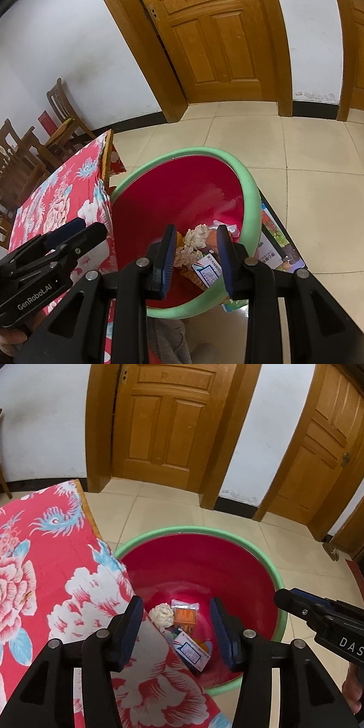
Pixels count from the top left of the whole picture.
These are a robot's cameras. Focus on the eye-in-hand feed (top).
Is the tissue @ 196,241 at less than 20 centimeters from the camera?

no

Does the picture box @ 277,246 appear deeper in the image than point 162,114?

no

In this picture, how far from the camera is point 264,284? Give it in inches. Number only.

2.3

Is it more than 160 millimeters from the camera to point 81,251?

no

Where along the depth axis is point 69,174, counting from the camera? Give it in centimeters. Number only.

36.1

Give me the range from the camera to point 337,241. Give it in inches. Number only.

17.9

